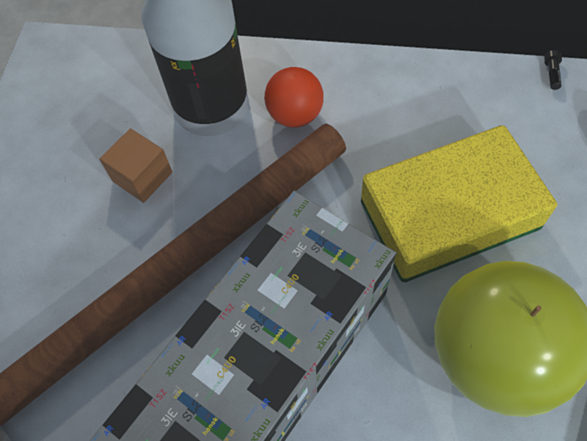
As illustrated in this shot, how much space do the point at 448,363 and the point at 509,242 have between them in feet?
0.387

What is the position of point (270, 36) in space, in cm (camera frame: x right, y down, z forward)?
(-3.8, -29.9, 102.2)

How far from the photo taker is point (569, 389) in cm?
31.6

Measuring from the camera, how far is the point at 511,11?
911mm

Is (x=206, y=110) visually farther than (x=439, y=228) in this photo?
Yes

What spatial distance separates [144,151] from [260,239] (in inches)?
4.91

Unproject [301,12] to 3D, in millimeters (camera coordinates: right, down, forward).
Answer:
(12, -320, 966)

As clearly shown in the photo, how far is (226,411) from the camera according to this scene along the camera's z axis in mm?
309

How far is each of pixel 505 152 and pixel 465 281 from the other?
0.363 feet

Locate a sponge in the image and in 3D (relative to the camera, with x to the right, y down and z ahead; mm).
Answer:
(456, 202), at (102, -11, 393)

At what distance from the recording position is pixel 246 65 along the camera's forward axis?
495mm

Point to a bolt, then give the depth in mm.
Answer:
(554,67), 468 mm

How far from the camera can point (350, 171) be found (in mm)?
447

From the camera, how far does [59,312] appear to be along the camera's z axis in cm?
40.8

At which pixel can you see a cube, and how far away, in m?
(136, 165), 0.420 m

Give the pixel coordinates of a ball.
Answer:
(293, 97)

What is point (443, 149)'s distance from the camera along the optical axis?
411mm

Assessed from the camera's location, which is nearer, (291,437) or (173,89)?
(291,437)

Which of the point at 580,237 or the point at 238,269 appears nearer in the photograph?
the point at 238,269

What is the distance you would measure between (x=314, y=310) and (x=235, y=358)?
0.157 ft

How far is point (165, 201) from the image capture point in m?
0.443
